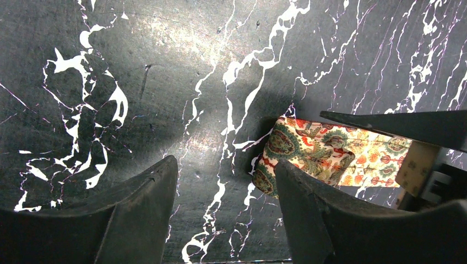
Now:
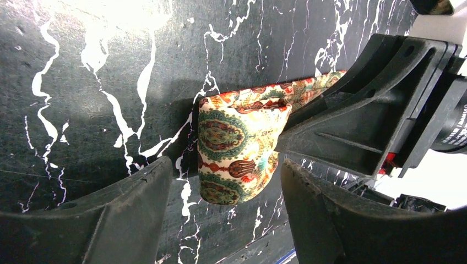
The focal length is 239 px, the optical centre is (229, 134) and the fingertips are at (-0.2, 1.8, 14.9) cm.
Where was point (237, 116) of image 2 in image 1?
[294, 134]
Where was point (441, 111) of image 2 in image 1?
out of view
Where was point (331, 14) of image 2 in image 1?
[404, 82]
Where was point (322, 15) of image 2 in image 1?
[395, 82]
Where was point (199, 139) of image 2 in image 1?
[267, 142]
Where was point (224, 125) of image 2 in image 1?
[284, 136]
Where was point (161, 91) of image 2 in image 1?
[258, 107]
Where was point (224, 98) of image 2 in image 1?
[298, 123]
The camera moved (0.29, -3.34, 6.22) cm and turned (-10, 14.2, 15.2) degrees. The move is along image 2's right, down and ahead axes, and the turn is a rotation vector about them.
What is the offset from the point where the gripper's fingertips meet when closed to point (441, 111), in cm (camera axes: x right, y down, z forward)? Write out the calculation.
In image 1: out of view, so can't triangulate
Depth ≈ 15.2 cm
Right of the camera ≈ 13.8 cm
Down from the camera ≈ -1.5 cm
Offset = (right, down, depth) - fingertips = (13.8, -1.5, 15.2) - (-0.2, 1.8, 14.9) = (14.0, -3.3, 0.3) cm
Between the fingers? no
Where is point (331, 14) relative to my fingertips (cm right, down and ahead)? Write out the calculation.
In image 1: (404, 82)
Lens distortion: small, but the point shifts too little to triangulate reliably
Depth ≈ 24.4 cm
Right of the camera ≈ 10.6 cm
Down from the camera ≈ -12.5 cm
Offset = (right, down, depth) - fingertips = (10.6, -12.5, 24.4) - (-0.2, 1.8, 14.9) = (10.8, -14.3, 9.5) cm
Between the fingers? no
